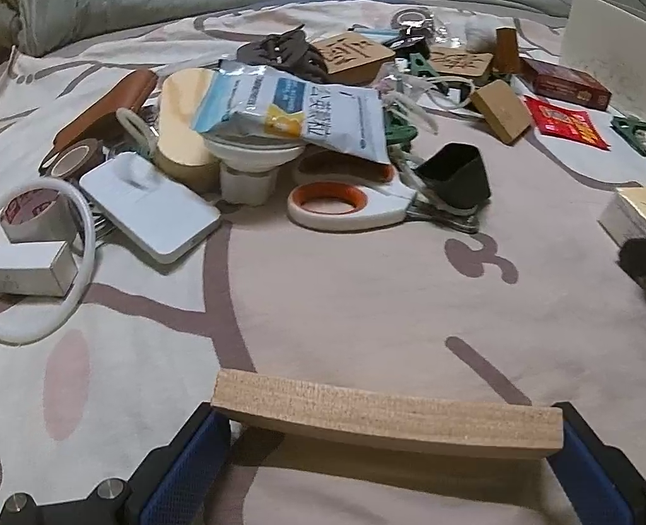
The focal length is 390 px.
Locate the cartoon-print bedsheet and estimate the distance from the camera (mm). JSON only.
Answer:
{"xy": [361, 308], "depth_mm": 141}

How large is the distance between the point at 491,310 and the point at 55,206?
0.206 meters

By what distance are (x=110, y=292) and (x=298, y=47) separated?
17.5cm

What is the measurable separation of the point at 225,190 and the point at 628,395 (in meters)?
0.196

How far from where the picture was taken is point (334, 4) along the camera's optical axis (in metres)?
0.393

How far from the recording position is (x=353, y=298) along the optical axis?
0.472 ft

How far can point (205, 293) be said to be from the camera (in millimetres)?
149

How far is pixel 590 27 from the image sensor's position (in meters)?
0.301

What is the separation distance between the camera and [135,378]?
12.4 cm

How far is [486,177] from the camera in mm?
168

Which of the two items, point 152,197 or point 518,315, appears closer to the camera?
point 518,315

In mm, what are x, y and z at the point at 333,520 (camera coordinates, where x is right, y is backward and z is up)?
(1, -91, -71)

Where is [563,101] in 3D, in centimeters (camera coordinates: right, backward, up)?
(21.9, -29.3, 16.0)

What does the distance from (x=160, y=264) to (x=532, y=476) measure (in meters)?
0.163

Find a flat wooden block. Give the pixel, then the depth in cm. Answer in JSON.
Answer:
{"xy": [386, 418], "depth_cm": 9.0}

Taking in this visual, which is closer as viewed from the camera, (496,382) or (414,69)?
(496,382)

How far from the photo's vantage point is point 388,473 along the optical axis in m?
0.099

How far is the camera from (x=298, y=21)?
0.383 meters

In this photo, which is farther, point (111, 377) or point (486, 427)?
point (111, 377)
